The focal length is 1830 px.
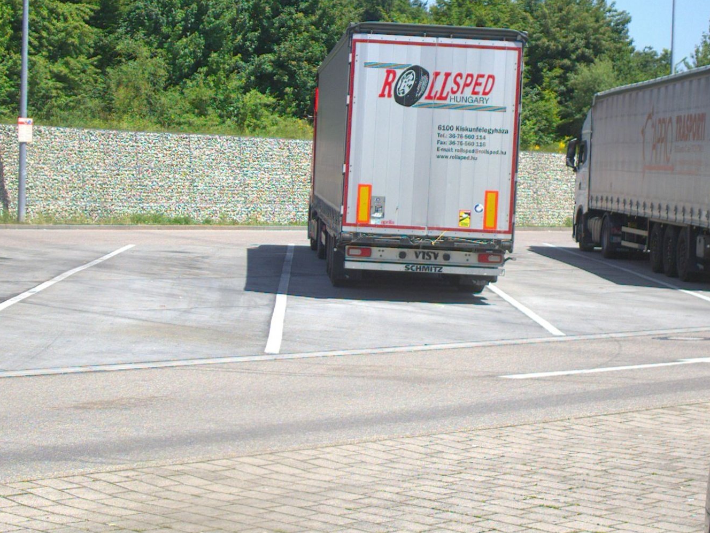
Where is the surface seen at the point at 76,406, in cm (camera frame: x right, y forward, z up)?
(-209, 1369, -104)

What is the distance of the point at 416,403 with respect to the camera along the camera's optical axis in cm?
1405

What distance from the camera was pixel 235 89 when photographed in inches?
2252

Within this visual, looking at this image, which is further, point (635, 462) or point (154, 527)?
point (635, 462)

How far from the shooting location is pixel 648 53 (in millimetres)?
73877

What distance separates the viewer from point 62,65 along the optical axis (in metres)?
52.1

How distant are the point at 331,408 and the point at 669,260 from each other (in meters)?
25.0

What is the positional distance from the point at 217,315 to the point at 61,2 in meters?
30.8

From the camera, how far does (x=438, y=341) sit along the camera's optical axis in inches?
835

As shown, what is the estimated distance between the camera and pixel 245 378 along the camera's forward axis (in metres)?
16.2

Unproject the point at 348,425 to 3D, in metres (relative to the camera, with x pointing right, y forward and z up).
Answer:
(-0.04, 12.56, -1.08)

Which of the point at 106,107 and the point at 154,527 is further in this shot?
the point at 106,107

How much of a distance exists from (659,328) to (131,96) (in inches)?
1270

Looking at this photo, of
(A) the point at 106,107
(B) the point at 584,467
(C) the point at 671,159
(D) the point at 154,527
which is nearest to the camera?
(D) the point at 154,527

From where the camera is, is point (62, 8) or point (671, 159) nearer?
point (671, 159)

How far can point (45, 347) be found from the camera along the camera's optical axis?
60.5 feet

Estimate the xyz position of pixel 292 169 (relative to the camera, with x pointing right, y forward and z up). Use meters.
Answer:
(-1.88, 55.46, 2.91)

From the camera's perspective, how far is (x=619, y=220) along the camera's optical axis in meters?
44.0

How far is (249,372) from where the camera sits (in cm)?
1689

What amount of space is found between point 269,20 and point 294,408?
46.2 meters

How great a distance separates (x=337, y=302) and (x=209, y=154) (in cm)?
2791

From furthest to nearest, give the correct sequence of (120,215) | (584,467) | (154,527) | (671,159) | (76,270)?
(120,215)
(671,159)
(76,270)
(584,467)
(154,527)

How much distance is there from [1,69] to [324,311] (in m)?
28.4
